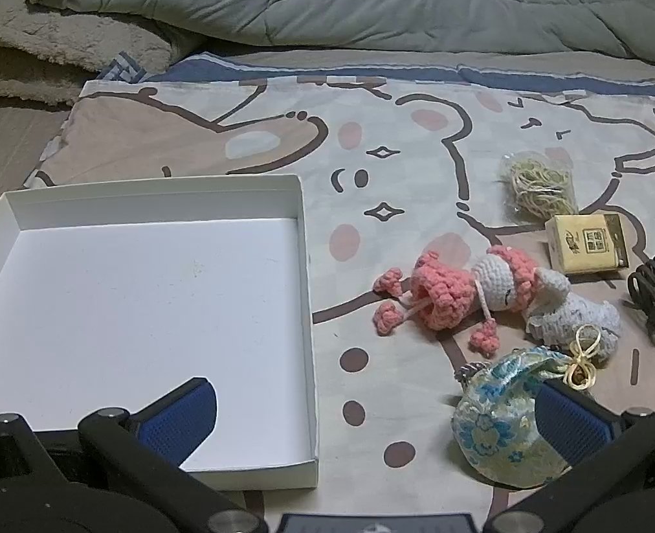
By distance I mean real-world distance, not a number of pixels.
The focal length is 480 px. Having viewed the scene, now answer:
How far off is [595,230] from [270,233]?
0.30 meters

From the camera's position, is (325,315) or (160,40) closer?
(325,315)

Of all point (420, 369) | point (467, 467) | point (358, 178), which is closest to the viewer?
point (467, 467)

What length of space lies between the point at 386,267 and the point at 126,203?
0.25 m

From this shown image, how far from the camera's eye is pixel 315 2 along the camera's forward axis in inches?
28.00

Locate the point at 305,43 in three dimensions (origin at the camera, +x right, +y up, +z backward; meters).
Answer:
(-0.043, 0.369, -0.744)

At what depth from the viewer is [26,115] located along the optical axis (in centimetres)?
63.8

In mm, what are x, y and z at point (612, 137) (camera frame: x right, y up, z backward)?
(378, 176, -552)

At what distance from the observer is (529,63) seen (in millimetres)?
722

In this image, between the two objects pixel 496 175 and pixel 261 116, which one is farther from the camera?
pixel 261 116

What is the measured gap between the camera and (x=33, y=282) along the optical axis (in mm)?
399

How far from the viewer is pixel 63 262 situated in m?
0.42

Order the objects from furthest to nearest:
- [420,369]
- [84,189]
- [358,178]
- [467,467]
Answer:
[358,178], [84,189], [420,369], [467,467]

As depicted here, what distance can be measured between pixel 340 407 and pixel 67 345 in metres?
0.23

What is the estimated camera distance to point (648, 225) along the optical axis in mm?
442

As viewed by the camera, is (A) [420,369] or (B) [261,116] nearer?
(A) [420,369]

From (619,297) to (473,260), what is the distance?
0.461 ft

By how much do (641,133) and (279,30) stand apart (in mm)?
578

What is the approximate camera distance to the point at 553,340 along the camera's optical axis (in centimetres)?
33.9

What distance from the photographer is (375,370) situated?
13.49 inches

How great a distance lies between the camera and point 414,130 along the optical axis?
54.9 centimetres

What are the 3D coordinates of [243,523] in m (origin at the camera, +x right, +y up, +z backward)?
(-0.013, -0.037, -0.062)

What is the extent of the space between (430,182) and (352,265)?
0.460ft
